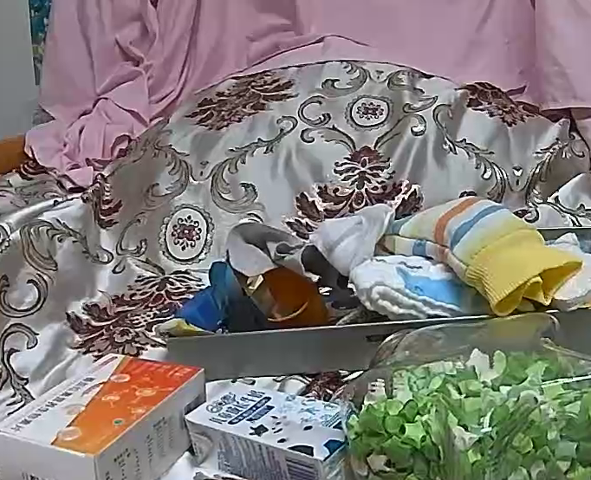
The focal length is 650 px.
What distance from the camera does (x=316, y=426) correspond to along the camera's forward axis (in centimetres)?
34.2

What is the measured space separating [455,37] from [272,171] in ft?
1.84

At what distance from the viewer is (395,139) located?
0.80 m

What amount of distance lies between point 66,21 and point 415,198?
94.8cm

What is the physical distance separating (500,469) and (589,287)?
0.17 metres

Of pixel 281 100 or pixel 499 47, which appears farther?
pixel 499 47

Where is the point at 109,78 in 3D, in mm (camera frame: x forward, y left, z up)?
(1290, 394, 349)

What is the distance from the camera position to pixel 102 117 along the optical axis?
44.55 inches

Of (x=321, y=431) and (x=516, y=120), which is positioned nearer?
(x=321, y=431)

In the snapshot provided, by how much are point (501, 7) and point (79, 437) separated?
3.569ft

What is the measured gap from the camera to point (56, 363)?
1.672 feet

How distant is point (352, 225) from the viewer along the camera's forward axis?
1.550 ft

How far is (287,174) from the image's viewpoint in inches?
31.19

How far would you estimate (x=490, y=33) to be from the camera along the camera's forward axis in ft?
3.71

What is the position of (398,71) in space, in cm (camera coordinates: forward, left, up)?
(92.9, -14.2, 25.4)

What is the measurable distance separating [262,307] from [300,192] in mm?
306

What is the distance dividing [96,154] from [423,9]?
0.64 m

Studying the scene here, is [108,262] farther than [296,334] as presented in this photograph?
Yes

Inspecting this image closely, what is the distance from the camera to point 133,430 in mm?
328

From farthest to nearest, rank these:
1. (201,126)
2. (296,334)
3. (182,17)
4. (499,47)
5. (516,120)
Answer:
1. (182,17)
2. (499,47)
3. (201,126)
4. (516,120)
5. (296,334)

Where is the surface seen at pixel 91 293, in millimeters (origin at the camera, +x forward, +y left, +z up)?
(636, 209, -46)

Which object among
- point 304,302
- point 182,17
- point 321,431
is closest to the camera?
point 321,431

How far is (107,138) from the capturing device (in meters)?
1.06
